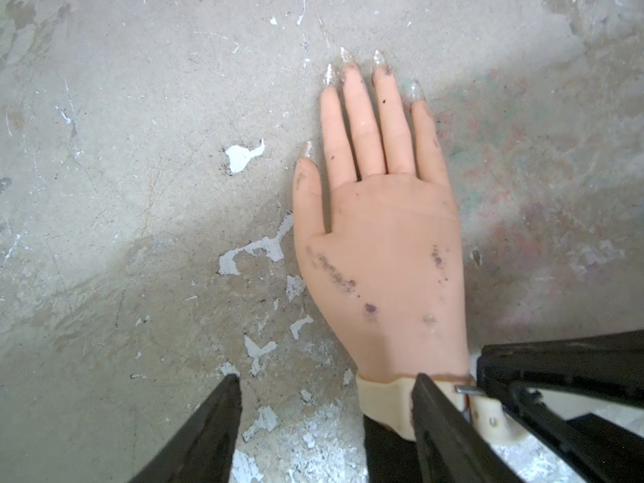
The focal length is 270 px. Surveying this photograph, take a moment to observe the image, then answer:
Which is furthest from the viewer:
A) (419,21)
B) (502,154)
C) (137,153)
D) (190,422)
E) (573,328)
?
(137,153)

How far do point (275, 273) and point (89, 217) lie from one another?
0.158 meters

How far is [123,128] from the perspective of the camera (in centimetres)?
22.4

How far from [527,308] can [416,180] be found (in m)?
0.093

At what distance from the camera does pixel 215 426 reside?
76 millimetres

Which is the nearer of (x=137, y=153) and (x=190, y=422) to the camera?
(x=190, y=422)

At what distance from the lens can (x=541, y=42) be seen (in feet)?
0.577

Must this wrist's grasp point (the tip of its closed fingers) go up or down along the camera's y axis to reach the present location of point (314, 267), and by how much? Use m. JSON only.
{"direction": "up", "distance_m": 0.037}

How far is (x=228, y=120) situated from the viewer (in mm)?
208

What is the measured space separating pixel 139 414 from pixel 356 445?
0.140 meters

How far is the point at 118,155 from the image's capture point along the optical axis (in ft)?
0.722

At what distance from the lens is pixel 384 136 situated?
16.1 cm

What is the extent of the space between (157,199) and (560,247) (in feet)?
0.881

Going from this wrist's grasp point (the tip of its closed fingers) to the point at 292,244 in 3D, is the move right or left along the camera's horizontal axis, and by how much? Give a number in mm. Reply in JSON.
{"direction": "left", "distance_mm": 22}

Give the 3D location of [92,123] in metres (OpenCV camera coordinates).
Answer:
(-0.193, -0.093, 0.231)

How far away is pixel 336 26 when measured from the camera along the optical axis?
0.677 ft

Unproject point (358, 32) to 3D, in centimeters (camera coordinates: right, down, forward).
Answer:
(2.8, -14.8, 20.2)

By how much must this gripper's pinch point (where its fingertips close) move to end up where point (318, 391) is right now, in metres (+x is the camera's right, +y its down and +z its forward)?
(-0.004, 0.034, 0.066)

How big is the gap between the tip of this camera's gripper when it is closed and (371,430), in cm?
4.6

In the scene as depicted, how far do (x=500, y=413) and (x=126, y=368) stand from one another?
0.712 feet

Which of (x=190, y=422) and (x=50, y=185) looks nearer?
(x=190, y=422)

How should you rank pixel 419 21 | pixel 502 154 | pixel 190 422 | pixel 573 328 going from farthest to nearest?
pixel 419 21 → pixel 502 154 → pixel 573 328 → pixel 190 422

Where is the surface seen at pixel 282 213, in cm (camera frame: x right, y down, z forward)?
(-2.7, -1.8, 18.6)

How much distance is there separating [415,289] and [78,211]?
0.839 feet

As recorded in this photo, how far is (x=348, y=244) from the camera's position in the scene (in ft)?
0.443

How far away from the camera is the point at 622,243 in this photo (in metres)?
0.147

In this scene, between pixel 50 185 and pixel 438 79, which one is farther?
pixel 50 185
